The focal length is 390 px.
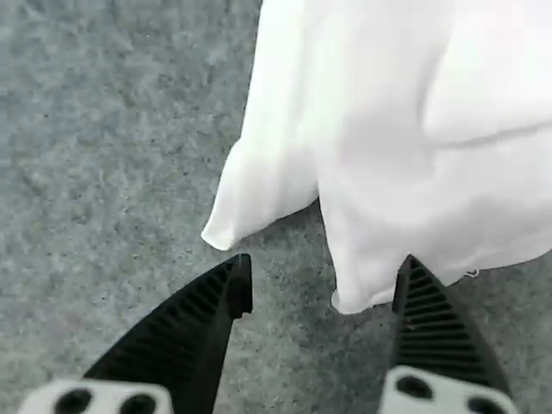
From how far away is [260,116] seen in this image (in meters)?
0.137

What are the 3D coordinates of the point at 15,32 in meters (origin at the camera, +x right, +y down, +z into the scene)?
(-0.091, -0.061, 0.142)

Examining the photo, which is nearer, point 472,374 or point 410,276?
point 472,374

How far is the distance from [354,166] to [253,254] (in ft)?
0.169

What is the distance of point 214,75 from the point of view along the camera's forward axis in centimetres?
14.5

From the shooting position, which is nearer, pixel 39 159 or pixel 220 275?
pixel 220 275

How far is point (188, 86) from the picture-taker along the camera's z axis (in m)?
0.145

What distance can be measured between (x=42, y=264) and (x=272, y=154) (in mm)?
99

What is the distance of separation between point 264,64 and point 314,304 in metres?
0.093

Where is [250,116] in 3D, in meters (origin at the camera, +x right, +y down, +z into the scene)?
(-0.005, -0.030, 0.139)

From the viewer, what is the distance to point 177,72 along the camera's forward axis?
0.144 meters

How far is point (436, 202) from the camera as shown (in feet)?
0.447

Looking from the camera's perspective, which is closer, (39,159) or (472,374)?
(472,374)

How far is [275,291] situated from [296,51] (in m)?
0.089

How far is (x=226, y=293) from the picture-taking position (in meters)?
0.113

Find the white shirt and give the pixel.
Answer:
[388,129]

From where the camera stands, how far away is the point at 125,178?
14.9 centimetres

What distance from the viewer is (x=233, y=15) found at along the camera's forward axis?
142mm
